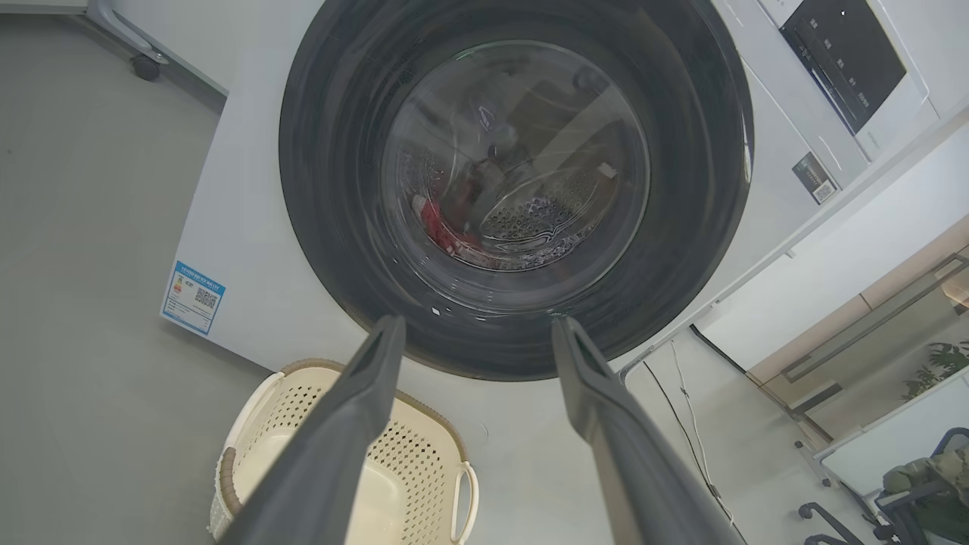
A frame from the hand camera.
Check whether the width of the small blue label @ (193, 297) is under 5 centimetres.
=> No.
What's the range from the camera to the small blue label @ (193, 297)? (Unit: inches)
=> 18.3 inches.
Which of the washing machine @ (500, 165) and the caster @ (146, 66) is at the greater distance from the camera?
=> The caster.
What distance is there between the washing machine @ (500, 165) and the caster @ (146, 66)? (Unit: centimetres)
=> 101.0 centimetres.
